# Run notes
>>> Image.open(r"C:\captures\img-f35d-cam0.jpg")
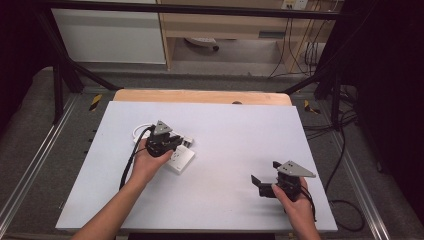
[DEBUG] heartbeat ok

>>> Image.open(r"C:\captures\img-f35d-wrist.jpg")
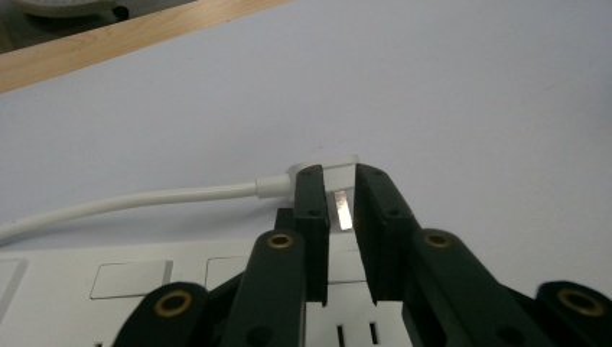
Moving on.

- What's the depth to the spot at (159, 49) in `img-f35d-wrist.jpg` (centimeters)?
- 26.1 cm
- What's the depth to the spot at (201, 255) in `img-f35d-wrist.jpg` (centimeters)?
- 13.2 cm
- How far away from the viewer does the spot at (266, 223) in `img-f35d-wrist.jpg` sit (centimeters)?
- 16.9 cm
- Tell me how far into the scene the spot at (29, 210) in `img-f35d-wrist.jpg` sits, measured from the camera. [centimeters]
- 16.8 cm
